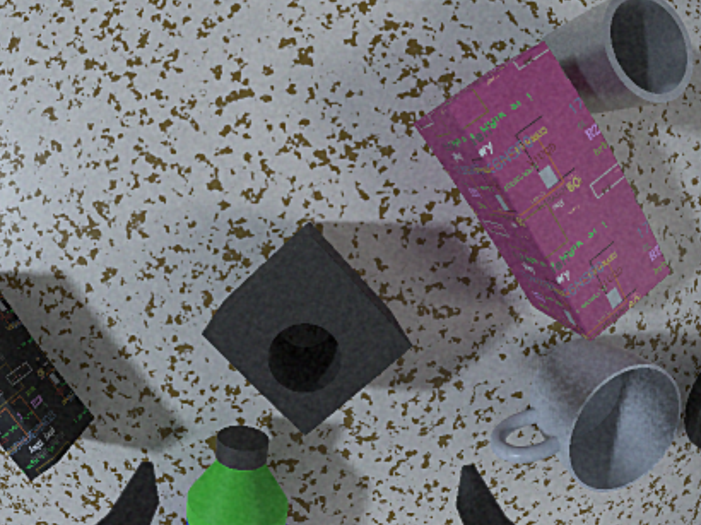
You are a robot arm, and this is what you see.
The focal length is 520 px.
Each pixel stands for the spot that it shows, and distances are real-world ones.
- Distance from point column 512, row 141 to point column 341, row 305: 4.2 inches
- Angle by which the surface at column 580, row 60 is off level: 90°
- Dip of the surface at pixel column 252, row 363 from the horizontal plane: 0°
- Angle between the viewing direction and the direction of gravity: 10°
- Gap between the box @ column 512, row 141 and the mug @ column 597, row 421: 1.2 inches
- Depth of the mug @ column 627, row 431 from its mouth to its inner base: 2.4 inches
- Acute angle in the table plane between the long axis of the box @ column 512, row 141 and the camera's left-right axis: 54°
